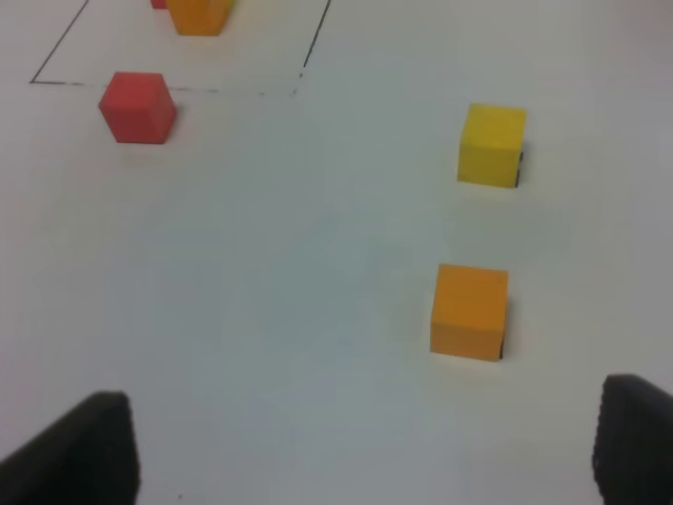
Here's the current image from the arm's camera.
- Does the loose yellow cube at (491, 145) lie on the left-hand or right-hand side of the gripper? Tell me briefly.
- Looks like right.
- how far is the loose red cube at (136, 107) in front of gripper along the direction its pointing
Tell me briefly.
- 14.3 inches forward.
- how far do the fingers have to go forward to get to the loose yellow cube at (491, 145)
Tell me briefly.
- About 12.4 inches along the axis.
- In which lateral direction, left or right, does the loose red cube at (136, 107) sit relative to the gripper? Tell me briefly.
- Left for the loose red cube at (136, 107).
